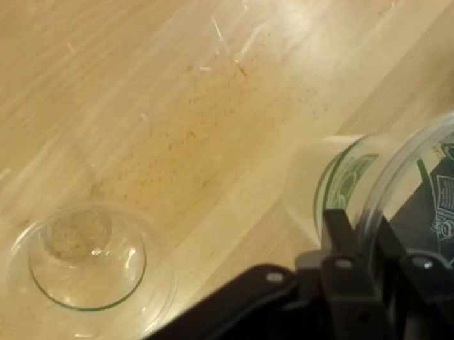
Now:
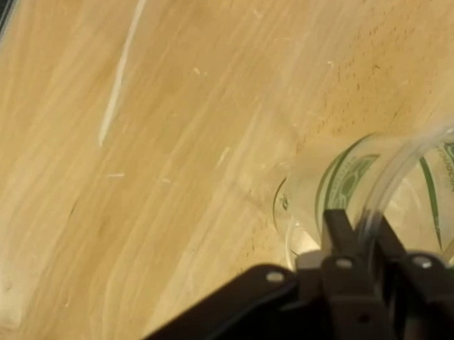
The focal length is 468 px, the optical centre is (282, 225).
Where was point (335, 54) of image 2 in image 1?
[150, 109]
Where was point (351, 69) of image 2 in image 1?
[164, 128]
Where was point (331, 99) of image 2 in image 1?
[138, 151]
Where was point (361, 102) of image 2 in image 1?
[171, 162]
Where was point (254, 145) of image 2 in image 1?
[41, 174]
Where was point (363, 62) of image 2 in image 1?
[179, 125]
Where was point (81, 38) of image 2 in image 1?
out of view
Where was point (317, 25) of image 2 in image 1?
[136, 78]
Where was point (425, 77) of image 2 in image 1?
[241, 157]
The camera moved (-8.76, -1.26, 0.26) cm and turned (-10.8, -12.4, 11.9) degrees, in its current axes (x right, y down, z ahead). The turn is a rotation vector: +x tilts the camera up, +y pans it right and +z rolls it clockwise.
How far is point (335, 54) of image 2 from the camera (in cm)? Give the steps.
Match in image 1: (150, 109)
Lens distortion: small
With the camera's turn undone = (150, 109) rotated by (10.8, 12.4, -11.9) degrees = (219, 38)
Parallax in x = 219 - 335 = -116 px
Pixels from centre = 219 - 282 = -63 px
Depth = (focal length × move right - pixels from centre × move ahead) / parallax = (468 × (-8.76) - (-63) × 0.26) / (-116) = (-4099.68 - (-16.38)) / (-116) = -4083.3 / (-116) = 35.2 cm
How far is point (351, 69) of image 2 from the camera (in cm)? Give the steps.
Match in image 1: (164, 128)
Lens distortion: small
With the camera's turn undone = (164, 128) rotated by (10.8, 12.4, -11.9) degrees = (237, 54)
Parallax in x = 237 - 351 = -114 px
Pixels from centre = 237 - 282 = -45 px
Depth = (focal length × move right - pixels from centre × move ahead) / parallax = (468 × (-8.76) - (-45) × 0.26) / (-114) = (-4099.68 - (-11.7)) / (-114) = -4087.98 / (-114) = 35.9 cm
